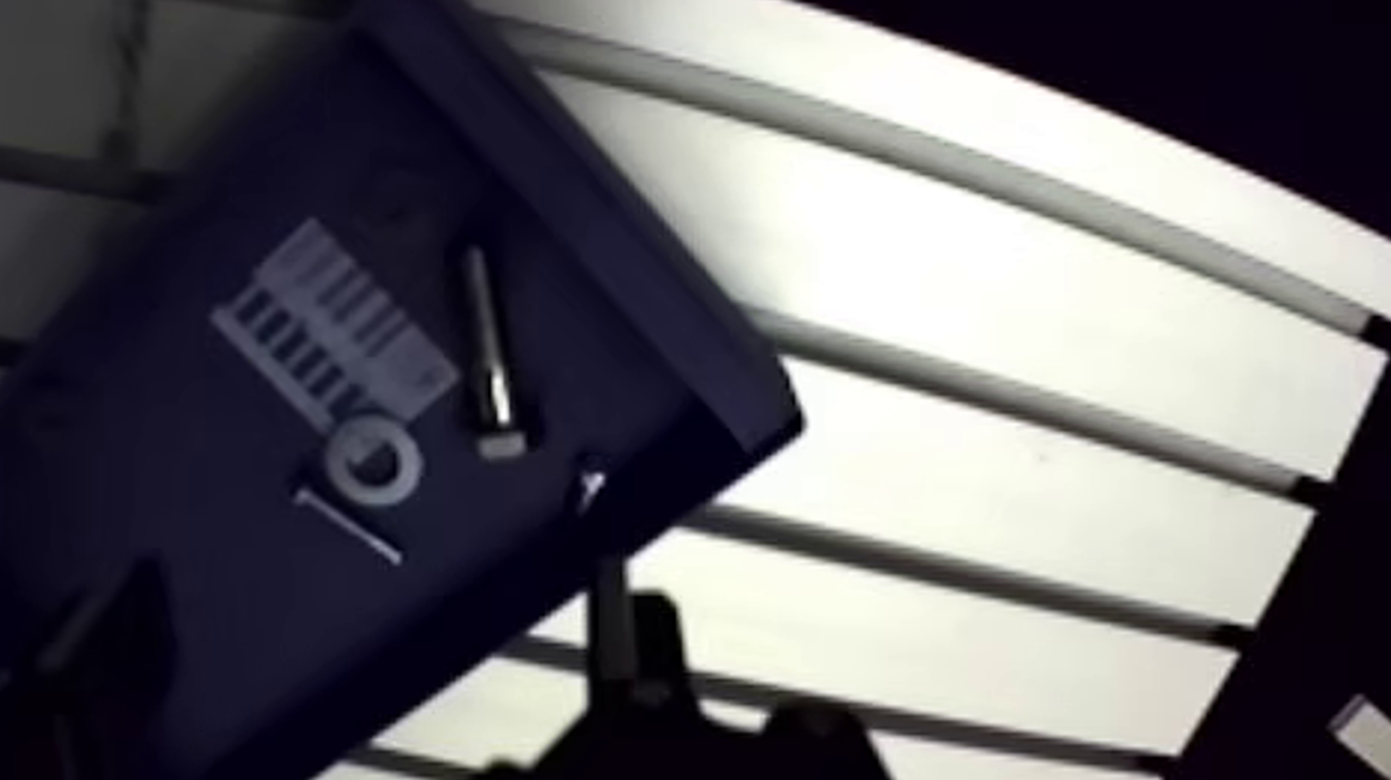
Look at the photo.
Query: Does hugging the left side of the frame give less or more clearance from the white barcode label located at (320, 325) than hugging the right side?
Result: less
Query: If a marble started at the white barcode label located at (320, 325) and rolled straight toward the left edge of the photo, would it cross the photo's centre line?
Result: no
